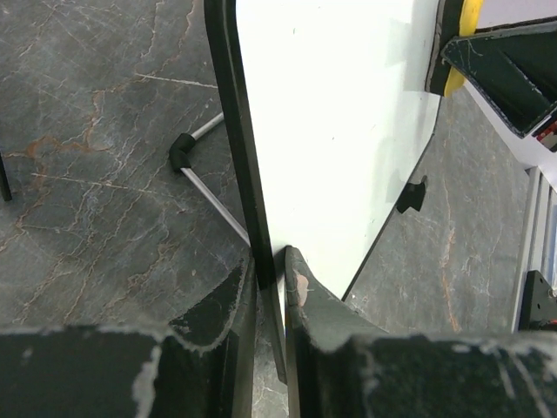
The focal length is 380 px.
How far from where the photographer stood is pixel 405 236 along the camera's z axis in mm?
343

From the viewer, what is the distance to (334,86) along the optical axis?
13.9 cm

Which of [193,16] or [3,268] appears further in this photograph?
[193,16]

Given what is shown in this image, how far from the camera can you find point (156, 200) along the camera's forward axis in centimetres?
21.7

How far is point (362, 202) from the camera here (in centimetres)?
21.0

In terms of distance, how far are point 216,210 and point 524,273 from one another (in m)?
0.41

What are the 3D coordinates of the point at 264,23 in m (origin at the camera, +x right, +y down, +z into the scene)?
(-0.004, -0.046, 0.093)

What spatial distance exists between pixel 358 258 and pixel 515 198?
1.278ft

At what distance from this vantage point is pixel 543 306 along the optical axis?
0.44 metres

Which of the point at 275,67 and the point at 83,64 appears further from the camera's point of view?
the point at 83,64

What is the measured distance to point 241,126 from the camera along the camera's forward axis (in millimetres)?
98

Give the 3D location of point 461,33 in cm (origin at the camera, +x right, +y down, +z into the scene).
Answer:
(11.7, -11.2, 23.9)

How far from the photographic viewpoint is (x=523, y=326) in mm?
409

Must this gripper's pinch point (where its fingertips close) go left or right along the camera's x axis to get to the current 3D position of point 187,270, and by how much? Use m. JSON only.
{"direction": "left", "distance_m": 0.049}

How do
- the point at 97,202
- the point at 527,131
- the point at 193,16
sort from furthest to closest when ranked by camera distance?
the point at 193,16, the point at 527,131, the point at 97,202

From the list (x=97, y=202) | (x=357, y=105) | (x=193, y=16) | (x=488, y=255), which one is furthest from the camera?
(x=488, y=255)

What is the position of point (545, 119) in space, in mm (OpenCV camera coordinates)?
(161, -54, 226)

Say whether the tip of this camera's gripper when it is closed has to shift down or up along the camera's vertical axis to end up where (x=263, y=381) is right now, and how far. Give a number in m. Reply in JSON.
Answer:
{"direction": "down", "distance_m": 0.084}

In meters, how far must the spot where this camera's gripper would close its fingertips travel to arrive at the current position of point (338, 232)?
0.05

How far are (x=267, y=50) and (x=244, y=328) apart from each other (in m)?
0.07

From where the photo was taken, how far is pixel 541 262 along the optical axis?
0.50 metres

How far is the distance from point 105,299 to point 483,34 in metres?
0.26

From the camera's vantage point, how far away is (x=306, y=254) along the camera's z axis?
6.29 inches

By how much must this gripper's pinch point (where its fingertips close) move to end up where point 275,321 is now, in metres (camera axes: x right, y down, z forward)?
(0.002, 0.025, -0.002)

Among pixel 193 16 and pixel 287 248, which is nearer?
pixel 287 248

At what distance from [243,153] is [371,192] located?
0.441 feet

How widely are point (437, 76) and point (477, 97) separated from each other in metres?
0.33
